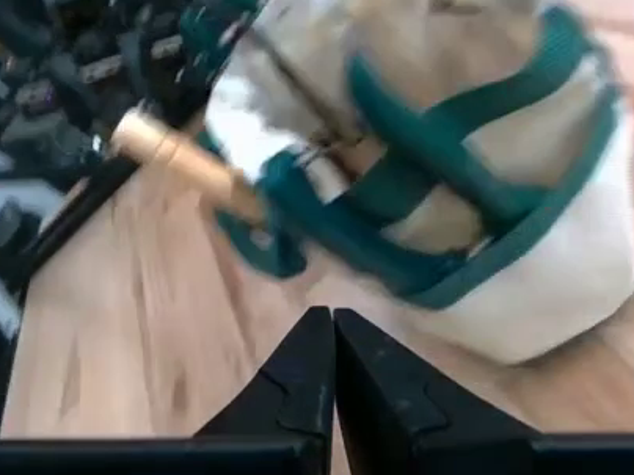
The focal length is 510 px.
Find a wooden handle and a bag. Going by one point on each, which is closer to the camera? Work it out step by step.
Wooden handle: pixel (146, 138), depth ≈ 23.0 cm
Bag: pixel (471, 207), depth ≈ 15.0 cm
Depths: 15.0 < 23.0
Closer: bag
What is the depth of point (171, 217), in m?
0.57
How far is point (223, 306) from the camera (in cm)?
41.3
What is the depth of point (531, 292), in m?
0.17
